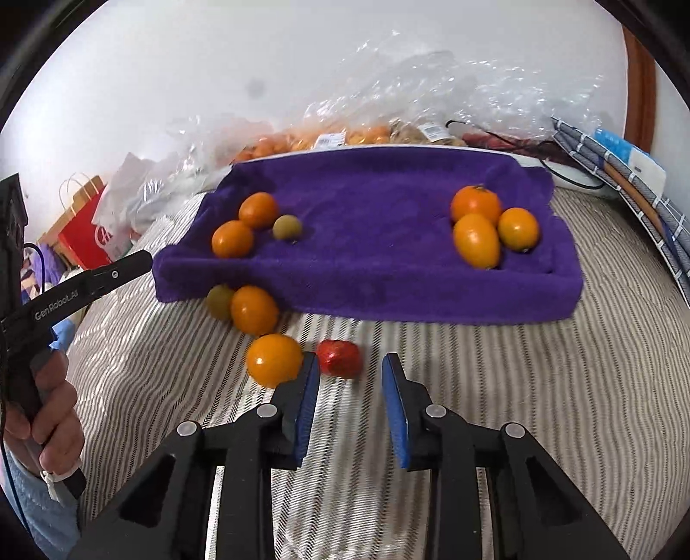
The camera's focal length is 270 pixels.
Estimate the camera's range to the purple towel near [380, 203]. Maybe 252 mm.
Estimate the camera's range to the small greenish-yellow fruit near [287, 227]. Maybe 222 mm.
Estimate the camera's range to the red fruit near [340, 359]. Maybe 137 mm.
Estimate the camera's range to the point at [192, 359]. Maybe 170 mm.
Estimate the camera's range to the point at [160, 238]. Maybe 321 mm.
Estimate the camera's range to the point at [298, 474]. Maybe 111 mm.
